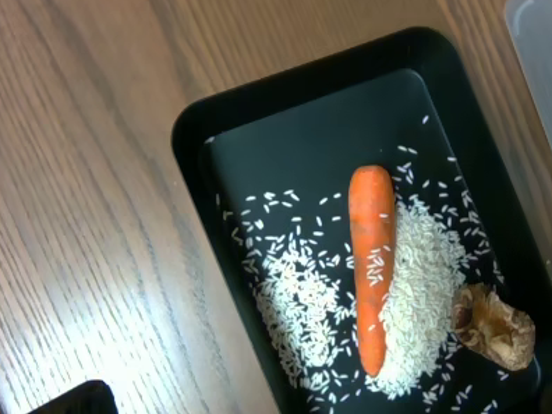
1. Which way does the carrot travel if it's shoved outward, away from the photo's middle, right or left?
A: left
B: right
B
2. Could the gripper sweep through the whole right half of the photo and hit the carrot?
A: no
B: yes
B
